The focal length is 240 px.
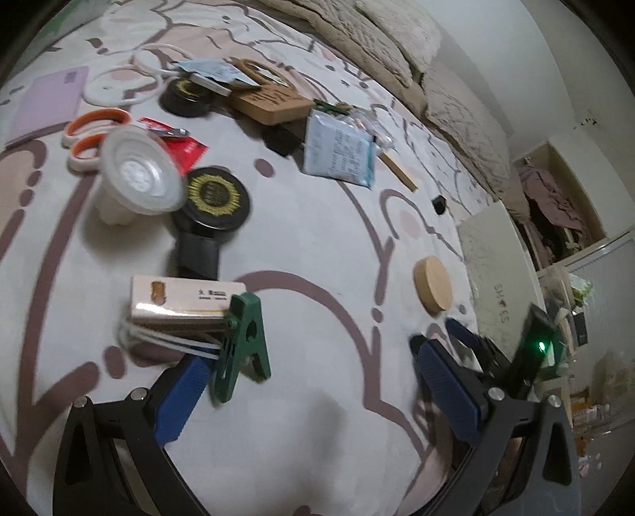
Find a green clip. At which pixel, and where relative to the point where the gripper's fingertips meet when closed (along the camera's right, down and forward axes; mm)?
[242, 349], offset (-32, 0, -29)

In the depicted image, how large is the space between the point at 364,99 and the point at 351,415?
0.539 m

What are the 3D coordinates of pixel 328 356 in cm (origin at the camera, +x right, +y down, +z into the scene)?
(0.9, 5.6, 15.6)

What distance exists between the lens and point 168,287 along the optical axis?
9.3 centimetres

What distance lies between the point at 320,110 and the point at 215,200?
216mm

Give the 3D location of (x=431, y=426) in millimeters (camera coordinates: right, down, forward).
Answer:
(117, 154, 189)

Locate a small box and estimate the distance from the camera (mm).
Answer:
(183,302), 95 mm

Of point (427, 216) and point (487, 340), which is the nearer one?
point (487, 340)

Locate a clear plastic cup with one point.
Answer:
(137,171)

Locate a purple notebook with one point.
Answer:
(48, 103)

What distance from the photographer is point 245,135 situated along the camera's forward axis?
0.190 m

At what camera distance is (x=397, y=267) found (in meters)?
0.242

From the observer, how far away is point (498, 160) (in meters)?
0.832

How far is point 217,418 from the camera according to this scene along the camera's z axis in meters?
0.102

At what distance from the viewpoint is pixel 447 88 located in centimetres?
66.6

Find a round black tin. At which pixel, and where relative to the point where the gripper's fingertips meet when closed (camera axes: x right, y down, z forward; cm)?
(214,203), offset (-5.7, -7.4, -0.4)

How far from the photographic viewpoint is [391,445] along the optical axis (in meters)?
0.156

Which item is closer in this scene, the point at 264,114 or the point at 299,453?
the point at 299,453

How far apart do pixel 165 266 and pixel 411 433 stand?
23.0 centimetres

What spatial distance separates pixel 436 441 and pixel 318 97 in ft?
1.556

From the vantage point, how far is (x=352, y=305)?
18.6cm

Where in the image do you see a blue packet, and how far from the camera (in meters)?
[339,149], 0.226 meters

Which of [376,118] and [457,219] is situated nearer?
[376,118]
